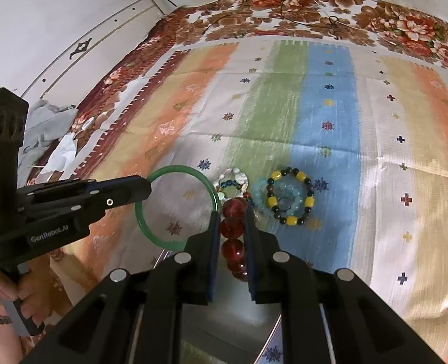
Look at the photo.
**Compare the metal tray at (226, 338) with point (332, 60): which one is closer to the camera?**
Closer: the metal tray at (226, 338)

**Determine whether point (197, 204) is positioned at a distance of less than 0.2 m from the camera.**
no

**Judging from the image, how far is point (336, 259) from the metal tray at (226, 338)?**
Just about 16.7 cm.

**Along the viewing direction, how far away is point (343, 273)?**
6.1 cm from the camera.

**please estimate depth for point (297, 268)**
Maybe 6.7 cm.

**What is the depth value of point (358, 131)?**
29.6 cm or so.

